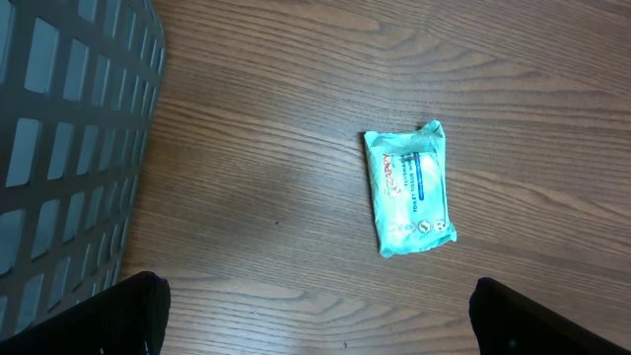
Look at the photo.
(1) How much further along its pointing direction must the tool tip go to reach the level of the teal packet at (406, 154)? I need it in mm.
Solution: The teal packet at (406, 154): 219 millimetres.
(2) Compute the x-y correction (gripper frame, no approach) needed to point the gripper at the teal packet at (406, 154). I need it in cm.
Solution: Go 8.7 centimetres right and 4.3 centimetres down.
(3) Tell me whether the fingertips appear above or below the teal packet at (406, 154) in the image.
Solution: In the image, the fingertips are below the teal packet at (406, 154).
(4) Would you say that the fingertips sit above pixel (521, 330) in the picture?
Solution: Yes.
